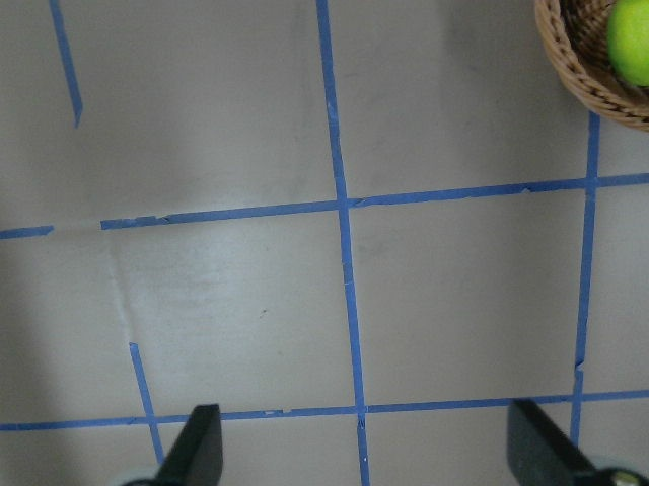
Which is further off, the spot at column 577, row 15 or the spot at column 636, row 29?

In this photo, of the spot at column 577, row 15 and the spot at column 636, row 29, the more distant one is the spot at column 577, row 15.

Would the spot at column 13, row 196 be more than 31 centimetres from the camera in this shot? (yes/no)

Yes.

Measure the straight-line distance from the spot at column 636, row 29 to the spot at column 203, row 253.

Measured point to point, the spot at column 636, row 29 and the spot at column 203, row 253 are 41.9 centimetres apart.

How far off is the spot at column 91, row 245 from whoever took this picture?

From where the picture was taken, the spot at column 91, row 245 is about 49.1 centimetres away.

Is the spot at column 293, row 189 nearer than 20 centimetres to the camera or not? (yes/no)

No.

